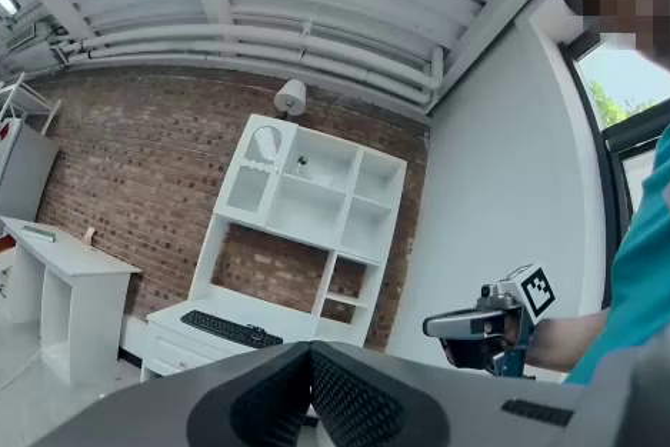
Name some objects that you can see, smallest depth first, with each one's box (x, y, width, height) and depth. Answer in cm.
1. white desk: [141, 286, 185, 95], 71.2 cm
2. black keyboard: [180, 310, 103, 38], 86.6 cm

